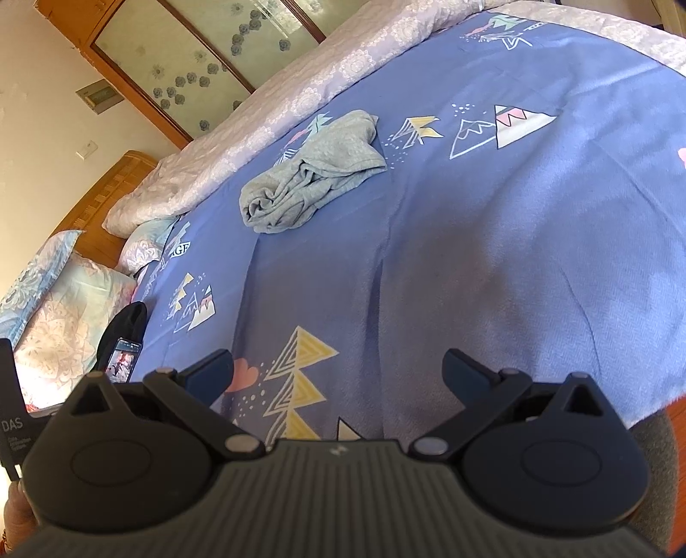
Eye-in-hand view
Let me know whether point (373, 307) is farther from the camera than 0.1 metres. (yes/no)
yes
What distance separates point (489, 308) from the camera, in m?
Roughly 0.207 metres.
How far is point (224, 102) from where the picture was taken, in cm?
About 202.9 centimetres.
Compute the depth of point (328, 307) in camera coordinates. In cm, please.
It's about 31.9 centimetres away.
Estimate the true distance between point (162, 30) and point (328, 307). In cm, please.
250.1 centimetres
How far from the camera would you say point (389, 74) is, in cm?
Approximately 68.0 centimetres.
